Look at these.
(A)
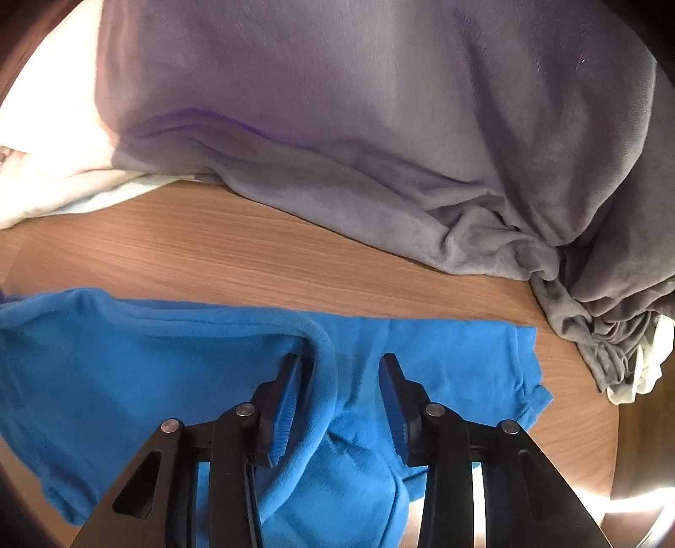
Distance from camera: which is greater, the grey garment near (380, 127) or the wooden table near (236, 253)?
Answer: the wooden table
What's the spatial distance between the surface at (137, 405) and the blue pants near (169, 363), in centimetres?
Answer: 4.0 centimetres
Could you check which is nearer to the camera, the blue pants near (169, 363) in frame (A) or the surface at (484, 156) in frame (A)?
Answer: the blue pants near (169, 363) in frame (A)
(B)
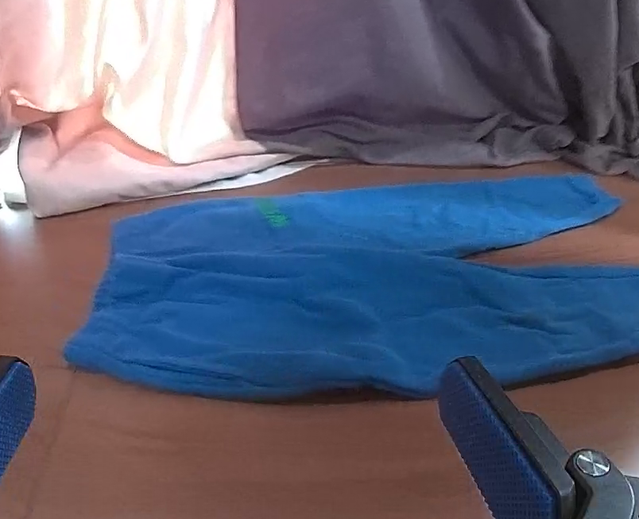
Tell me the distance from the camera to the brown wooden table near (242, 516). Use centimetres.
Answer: 27.0 centimetres
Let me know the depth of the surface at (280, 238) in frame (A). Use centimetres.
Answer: 20.6 centimetres
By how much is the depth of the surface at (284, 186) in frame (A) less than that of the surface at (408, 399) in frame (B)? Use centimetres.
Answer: 13.6 centimetres
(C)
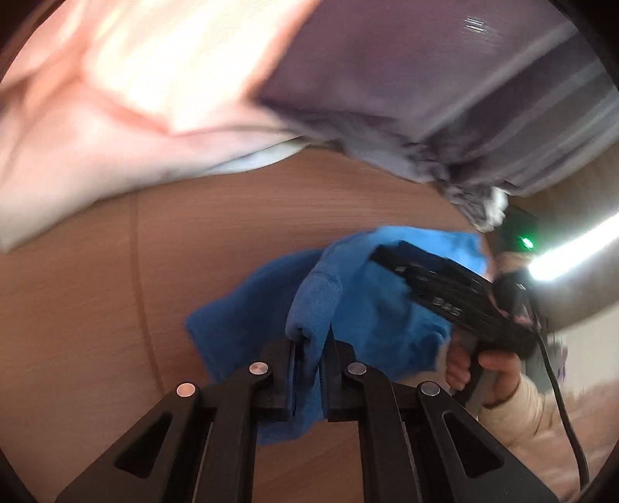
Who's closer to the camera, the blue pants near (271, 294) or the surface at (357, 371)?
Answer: the surface at (357, 371)
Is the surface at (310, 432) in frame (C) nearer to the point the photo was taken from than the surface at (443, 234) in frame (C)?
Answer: yep
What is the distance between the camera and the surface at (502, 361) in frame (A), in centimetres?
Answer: 18.9 centimetres
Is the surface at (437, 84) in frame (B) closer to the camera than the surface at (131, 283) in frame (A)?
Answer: nope
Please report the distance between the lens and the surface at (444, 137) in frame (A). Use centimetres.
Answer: 16.8 centimetres
